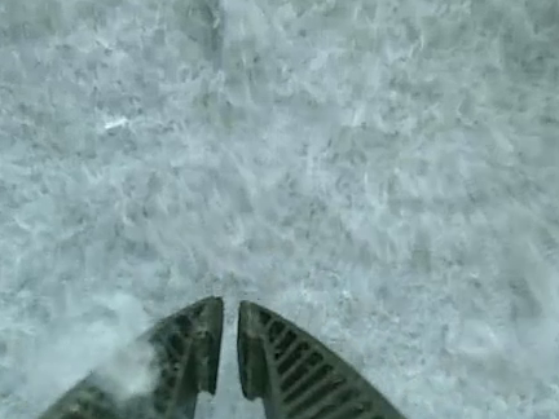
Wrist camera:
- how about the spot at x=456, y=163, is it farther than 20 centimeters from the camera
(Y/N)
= N
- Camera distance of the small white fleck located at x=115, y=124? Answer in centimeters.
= 13.8
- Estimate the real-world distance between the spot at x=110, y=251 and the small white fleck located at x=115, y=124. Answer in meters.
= 0.030
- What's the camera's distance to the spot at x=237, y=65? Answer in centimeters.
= 14.0
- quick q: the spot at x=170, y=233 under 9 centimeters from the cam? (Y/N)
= N
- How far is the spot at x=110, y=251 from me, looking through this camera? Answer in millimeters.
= 135
